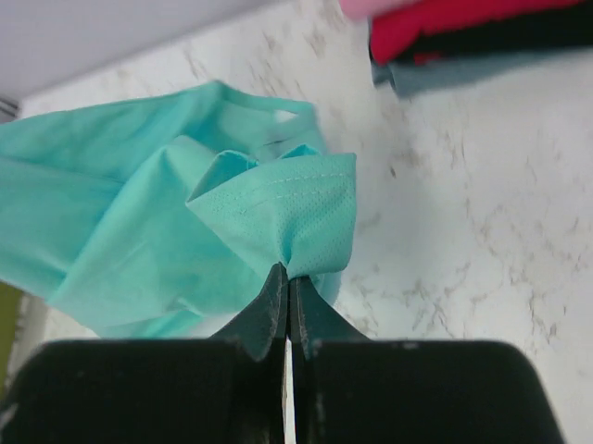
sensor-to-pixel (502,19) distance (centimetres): 35
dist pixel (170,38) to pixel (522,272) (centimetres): 69
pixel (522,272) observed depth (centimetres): 36
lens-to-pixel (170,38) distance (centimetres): 68
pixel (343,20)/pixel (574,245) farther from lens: pixel (343,20)
